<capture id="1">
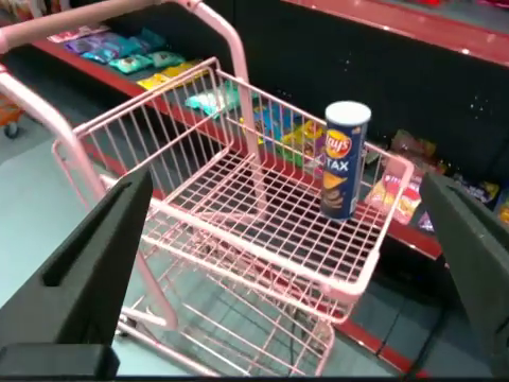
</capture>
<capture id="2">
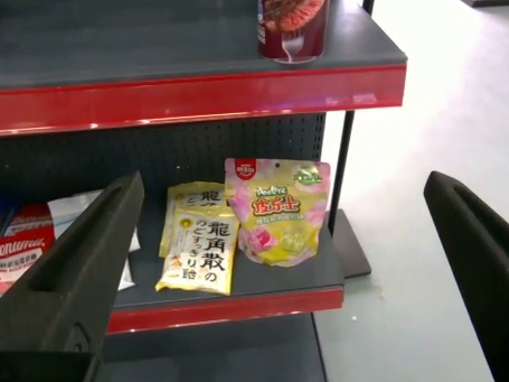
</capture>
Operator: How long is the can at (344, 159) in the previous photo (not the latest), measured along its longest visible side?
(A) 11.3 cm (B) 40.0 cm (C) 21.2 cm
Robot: (C) 21.2 cm
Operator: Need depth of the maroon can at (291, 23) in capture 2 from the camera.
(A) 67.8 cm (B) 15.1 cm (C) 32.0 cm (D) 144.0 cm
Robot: (C) 32.0 cm
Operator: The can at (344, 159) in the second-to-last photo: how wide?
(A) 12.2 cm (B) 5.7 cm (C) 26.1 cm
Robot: (B) 5.7 cm
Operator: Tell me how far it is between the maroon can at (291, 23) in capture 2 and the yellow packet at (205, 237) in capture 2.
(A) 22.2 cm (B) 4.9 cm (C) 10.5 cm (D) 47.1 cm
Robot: (D) 47.1 cm
